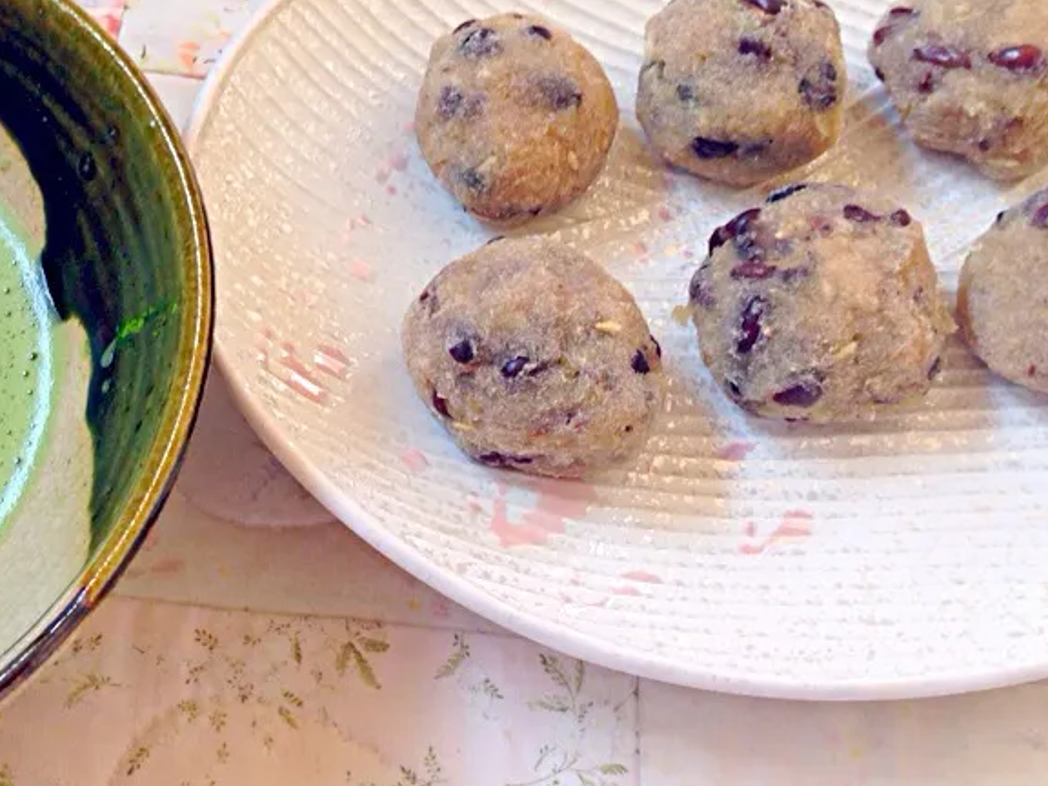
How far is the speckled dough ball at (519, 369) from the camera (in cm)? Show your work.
Opposite edges: (403, 354), (661, 354)
Real span ≈ 3.6 cm
Span in the image = 661 - 403 = 258 px
Focal length ≈ 1720 px
Distance = focal length × real span / span in the image = 1720 × 3.6 / 258 = 24.0 cm
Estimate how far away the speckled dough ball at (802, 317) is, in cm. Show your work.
Opposite edges: (684, 307), (948, 307)
Real span ≈ 3.8 cm
Span in the image = 948 - 684 = 264 px
Distance = focal length × real span / span in the image = 1720 × 3.8 / 264 = 24.8 cm
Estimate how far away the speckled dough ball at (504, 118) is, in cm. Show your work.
Opposite edges: (516, 13), (516, 223)
Real span ≈ 3.2 cm
Span in the image = 223 - 13 = 210 px
Distance = focal length × real span / span in the image = 1720 × 3.2 / 210 = 26.2 cm
